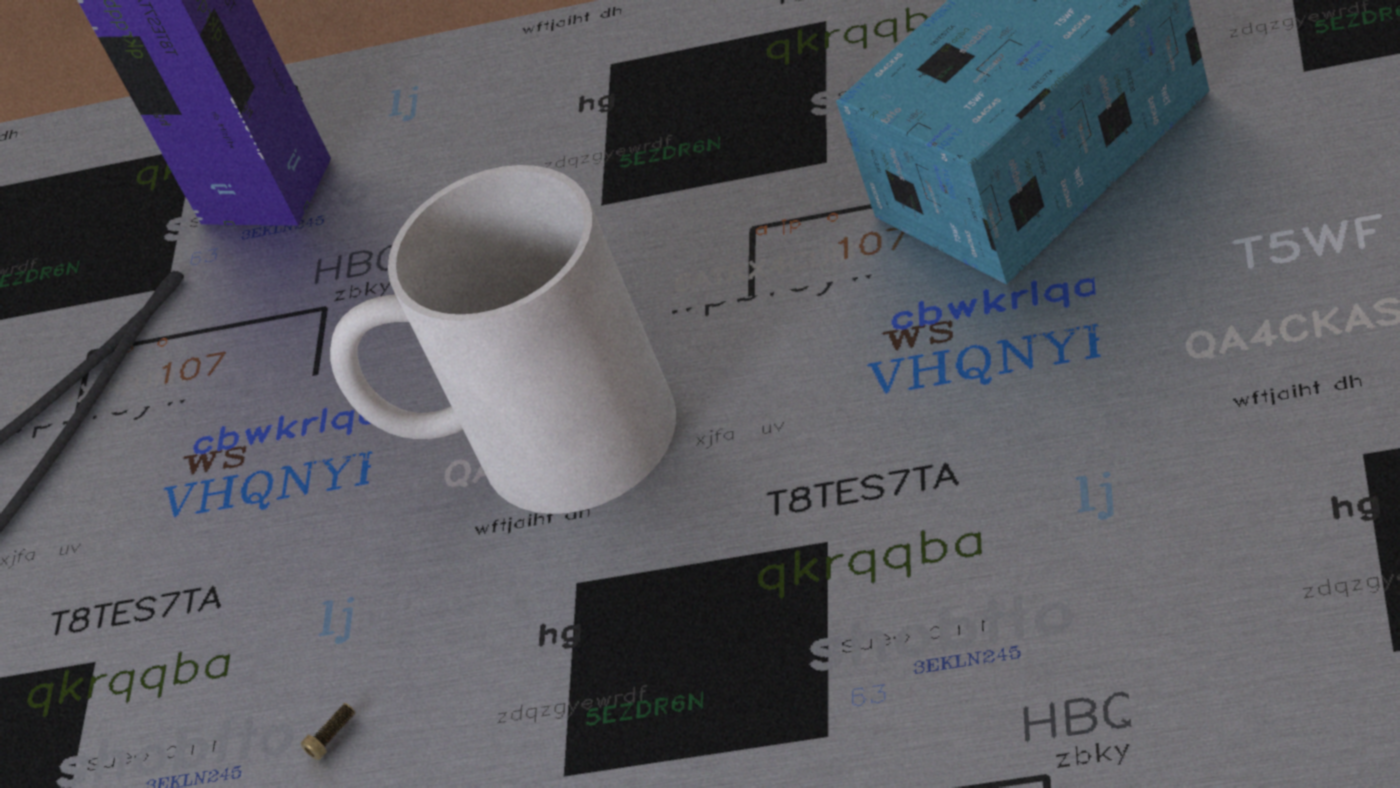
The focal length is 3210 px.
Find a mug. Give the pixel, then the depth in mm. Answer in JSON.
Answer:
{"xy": [531, 362], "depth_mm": 1133}

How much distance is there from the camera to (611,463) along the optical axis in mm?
1178

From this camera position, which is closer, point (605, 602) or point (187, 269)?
point (605, 602)

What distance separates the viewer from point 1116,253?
3.940 feet

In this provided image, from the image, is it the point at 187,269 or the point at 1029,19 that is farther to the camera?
the point at 187,269

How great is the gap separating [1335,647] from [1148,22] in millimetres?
269

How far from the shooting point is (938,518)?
1138mm

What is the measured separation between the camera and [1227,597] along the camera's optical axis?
1.079 metres

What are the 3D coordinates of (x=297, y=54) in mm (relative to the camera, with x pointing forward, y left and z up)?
(2851, 357, 301)

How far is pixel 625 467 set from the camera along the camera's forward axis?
118.2cm

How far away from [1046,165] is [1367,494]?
18.4 cm

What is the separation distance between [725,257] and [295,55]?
165.3 centimetres

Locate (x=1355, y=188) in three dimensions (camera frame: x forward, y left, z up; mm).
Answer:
(1189, -243, 76)

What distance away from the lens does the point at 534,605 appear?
3.820 feet

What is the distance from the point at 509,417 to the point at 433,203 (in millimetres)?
83

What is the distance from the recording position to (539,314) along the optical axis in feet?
3.674

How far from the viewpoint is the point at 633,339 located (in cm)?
116.6

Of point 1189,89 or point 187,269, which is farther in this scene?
point 187,269
